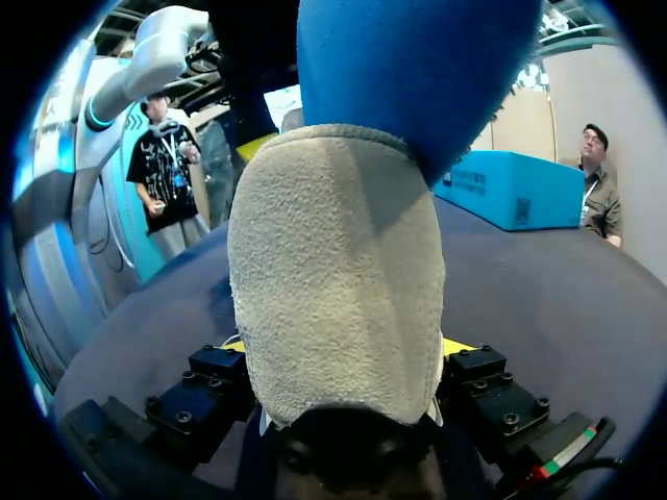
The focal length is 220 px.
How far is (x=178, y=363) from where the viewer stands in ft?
0.403

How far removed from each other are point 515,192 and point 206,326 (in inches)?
18.45

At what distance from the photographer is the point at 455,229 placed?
1.122ft

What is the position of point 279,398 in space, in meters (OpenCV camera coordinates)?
(-0.020, 0.041, 0.052)

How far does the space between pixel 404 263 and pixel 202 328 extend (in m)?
0.198

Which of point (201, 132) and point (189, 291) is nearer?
point (189, 291)

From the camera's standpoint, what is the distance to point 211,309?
19.1 cm

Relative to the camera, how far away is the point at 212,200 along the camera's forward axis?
6.804 ft

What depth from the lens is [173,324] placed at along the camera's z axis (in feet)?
0.546

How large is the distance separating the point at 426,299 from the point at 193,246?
0.502 m

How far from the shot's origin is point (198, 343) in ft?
0.481

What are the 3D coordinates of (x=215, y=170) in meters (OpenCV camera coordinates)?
(-1.461, -0.943, 1.958)

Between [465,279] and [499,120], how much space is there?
2.588m

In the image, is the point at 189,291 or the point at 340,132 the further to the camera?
the point at 189,291

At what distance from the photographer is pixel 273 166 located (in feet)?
0.170

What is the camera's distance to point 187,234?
3.587 ft

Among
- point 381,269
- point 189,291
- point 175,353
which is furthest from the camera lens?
point 189,291

